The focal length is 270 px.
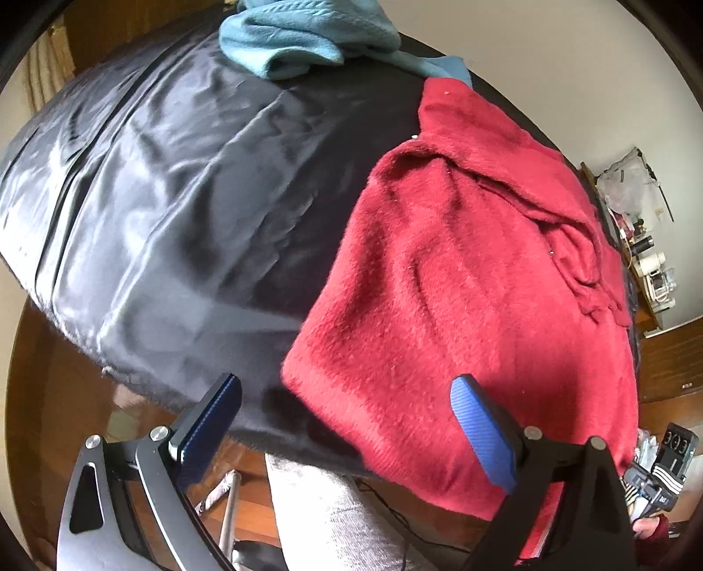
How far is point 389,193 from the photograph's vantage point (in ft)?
0.592

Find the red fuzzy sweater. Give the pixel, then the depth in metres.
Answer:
(461, 281), 0.172 metres

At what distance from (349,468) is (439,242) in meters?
0.153

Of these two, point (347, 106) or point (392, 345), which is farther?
point (347, 106)

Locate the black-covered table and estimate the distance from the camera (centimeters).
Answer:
[176,197], 14.0 centimeters

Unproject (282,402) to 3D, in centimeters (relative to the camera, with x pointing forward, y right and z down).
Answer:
(12.6, -3.3, 5.3)

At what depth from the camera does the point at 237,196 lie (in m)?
0.154

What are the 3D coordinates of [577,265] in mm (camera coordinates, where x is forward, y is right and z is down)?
(212, 249, -34)

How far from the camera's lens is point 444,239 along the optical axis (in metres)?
0.178

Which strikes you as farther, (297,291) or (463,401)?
(297,291)

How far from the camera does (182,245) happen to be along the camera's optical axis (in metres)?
0.134

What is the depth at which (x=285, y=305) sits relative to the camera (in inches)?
5.64

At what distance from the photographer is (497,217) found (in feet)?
0.715

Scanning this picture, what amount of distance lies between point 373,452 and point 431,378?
0.160ft

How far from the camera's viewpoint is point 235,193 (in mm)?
154

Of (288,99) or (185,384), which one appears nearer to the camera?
(185,384)

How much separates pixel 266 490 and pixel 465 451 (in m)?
0.867

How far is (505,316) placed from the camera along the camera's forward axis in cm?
17.7

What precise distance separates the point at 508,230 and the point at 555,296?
0.269ft
